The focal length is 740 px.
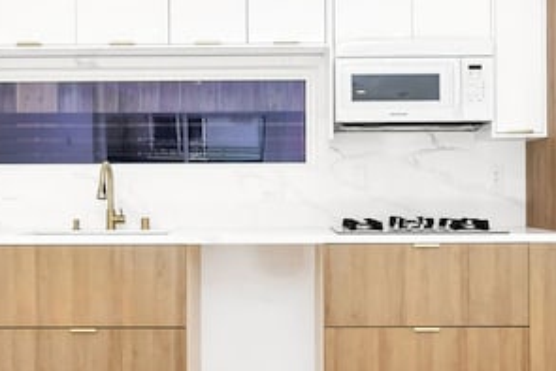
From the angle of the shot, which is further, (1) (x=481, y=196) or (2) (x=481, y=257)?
(1) (x=481, y=196)

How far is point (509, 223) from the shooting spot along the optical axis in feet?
13.1

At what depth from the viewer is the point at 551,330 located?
3.38 metres

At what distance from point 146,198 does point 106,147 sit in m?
0.36

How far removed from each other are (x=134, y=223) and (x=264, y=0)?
1366 mm

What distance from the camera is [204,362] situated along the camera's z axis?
397 cm

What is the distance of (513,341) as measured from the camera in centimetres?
337

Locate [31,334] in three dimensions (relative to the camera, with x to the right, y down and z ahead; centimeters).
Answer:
(-112, 68, 335)

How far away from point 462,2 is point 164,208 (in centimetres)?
185

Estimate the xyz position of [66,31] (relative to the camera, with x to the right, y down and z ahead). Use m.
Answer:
(-1.04, -0.76, 3.62)

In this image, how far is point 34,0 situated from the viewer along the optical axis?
3618 millimetres

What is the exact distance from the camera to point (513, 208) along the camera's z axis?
400 centimetres

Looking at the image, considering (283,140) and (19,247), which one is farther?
(283,140)

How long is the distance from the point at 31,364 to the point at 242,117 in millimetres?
1660

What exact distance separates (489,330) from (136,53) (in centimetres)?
221

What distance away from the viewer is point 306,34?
364 centimetres

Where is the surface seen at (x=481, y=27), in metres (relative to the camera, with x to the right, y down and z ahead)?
(0.99, -0.77, 3.64)

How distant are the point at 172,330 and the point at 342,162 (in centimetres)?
131

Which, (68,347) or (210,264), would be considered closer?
(68,347)

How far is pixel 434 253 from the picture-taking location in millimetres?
3382

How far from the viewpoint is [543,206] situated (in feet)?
12.2
